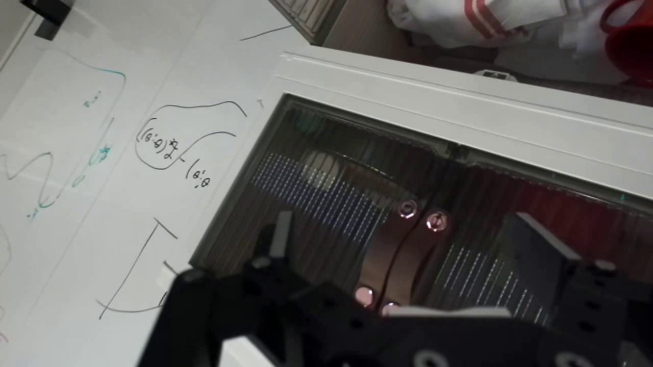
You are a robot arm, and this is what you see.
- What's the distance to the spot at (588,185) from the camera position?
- 242 mm.
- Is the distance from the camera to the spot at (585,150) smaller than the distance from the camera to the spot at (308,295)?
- No.
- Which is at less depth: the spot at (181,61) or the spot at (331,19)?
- The spot at (331,19).
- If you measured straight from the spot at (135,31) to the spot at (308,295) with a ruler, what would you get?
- 1307 mm.
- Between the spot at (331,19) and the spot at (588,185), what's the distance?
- 326 mm.
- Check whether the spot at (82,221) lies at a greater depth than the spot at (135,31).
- No.
